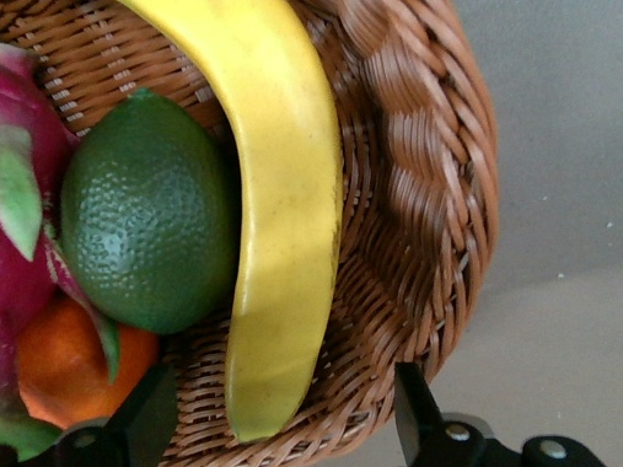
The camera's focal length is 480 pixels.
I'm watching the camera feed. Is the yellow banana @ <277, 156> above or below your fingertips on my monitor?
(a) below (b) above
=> (b)
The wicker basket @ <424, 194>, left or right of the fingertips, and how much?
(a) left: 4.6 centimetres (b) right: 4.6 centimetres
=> (b)
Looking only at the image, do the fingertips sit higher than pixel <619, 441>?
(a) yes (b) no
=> (a)
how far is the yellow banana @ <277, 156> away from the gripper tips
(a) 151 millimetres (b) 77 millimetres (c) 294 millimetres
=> (b)
